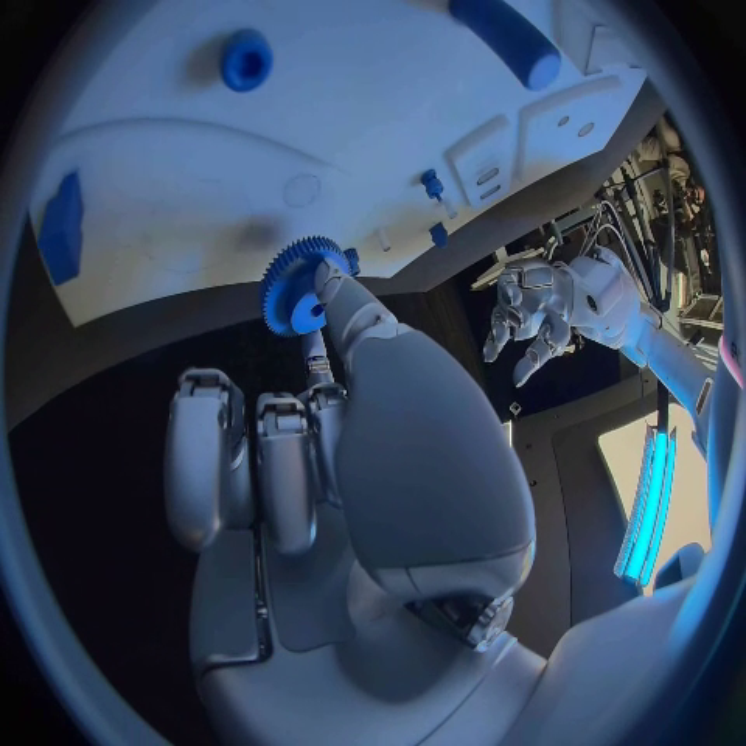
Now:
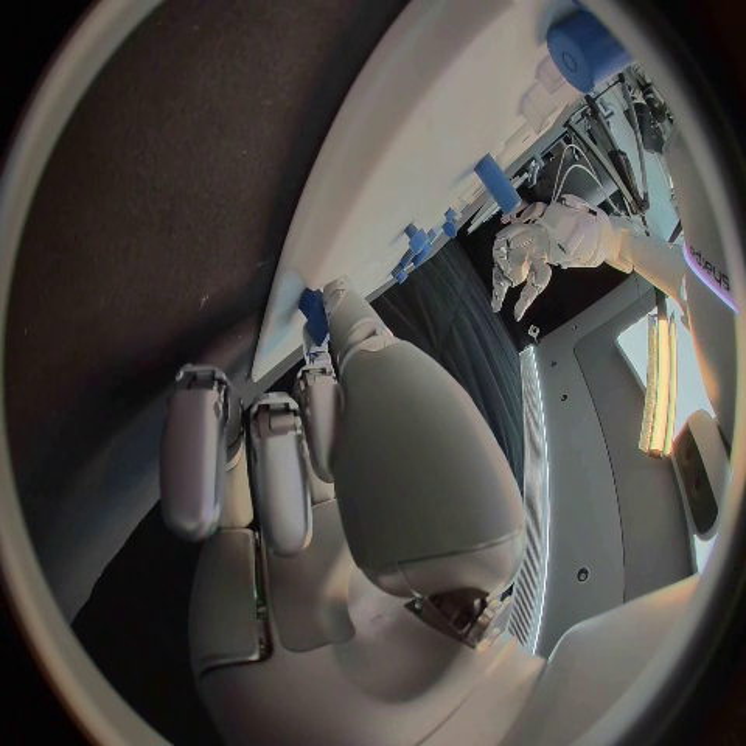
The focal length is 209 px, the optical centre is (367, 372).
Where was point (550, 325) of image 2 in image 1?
[535, 407]
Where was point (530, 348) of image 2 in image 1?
[509, 424]
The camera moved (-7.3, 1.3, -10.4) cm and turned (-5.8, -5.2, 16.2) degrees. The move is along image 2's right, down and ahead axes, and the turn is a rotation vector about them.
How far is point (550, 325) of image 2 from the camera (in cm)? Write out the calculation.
Match in image 1: (535, 407)
Lens distortion: too large to triangulate
Estimated depth ≈ 243.6 cm
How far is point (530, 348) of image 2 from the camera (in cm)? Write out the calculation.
Match in image 1: (509, 424)
Lens distortion: too large to triangulate
Estimated depth ≈ 266.0 cm
